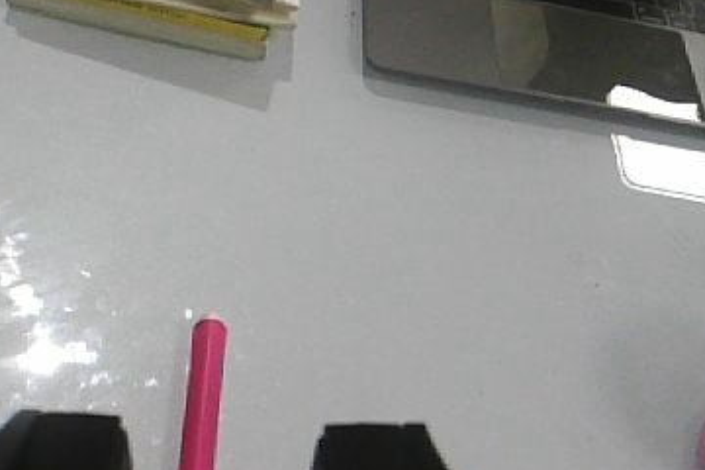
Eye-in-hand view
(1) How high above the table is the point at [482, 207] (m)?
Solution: 0.000 metres
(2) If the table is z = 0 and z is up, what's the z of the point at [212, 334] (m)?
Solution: 0.015 metres
